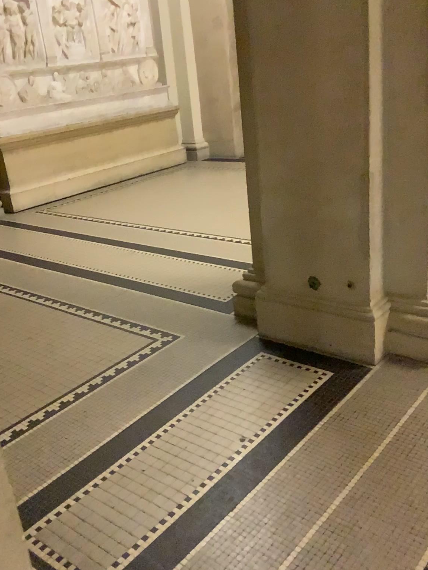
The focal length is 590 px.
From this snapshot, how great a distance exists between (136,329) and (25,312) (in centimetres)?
81

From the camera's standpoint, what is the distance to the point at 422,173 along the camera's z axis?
2.40 m

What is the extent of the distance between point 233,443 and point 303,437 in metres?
0.26

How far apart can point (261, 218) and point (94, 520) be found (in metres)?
1.53

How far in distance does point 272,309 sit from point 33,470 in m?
1.29

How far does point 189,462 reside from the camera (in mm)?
2122

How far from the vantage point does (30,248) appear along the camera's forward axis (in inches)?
186

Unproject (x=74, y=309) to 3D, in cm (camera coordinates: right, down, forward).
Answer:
(-84, 15, 354)

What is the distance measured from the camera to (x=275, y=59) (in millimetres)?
2459

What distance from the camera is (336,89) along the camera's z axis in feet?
7.62

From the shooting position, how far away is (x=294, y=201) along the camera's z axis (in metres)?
2.64

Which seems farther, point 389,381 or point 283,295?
point 283,295

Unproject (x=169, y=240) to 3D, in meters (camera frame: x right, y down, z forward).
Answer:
(-0.35, -0.35, 4.61)

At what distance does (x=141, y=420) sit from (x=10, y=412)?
23.8 inches

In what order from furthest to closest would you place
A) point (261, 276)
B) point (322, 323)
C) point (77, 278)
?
1. point (77, 278)
2. point (261, 276)
3. point (322, 323)

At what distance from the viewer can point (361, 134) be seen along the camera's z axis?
7.65 ft

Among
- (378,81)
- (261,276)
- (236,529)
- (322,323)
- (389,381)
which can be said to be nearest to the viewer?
(236,529)

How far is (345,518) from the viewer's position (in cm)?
182

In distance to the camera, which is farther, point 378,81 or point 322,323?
point 322,323

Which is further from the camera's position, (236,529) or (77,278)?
(77,278)

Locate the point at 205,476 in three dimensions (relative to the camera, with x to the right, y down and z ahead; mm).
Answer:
(-28, 654, 2040)

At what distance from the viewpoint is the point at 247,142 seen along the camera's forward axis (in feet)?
9.56

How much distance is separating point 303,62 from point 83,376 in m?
1.70
